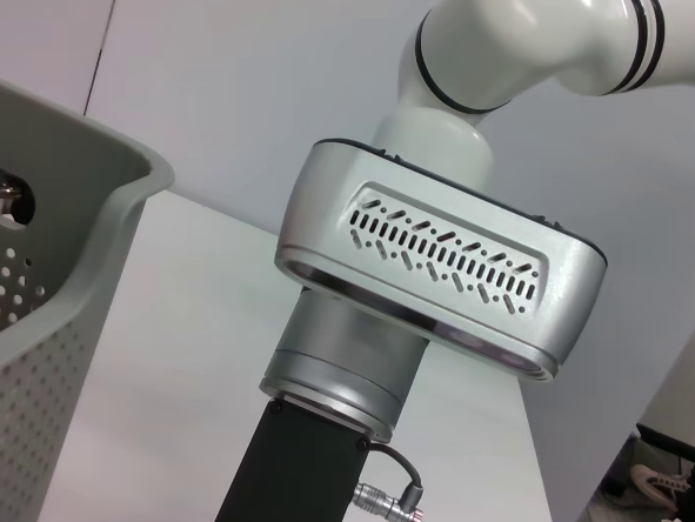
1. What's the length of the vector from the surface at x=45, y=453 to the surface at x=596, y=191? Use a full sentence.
From the surface at x=45, y=453 to the surface at x=596, y=191 it is 0.671 m.
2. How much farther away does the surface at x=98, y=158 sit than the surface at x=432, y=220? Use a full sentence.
The depth of the surface at x=98, y=158 minus the depth of the surface at x=432, y=220 comes out to 0.048 m.
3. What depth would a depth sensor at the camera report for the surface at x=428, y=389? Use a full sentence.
From the lens, the surface at x=428, y=389 is about 0.646 m away.
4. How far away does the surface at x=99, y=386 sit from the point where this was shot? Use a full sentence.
The surface at x=99, y=386 is at a depth of 0.465 m.
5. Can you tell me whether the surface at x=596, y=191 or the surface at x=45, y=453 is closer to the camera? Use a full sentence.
Of the surface at x=596, y=191 and the surface at x=45, y=453, the lower depth value goes to the surface at x=45, y=453.
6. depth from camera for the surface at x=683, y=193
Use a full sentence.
Measured from the camera, the surface at x=683, y=193 is 0.807 m away.
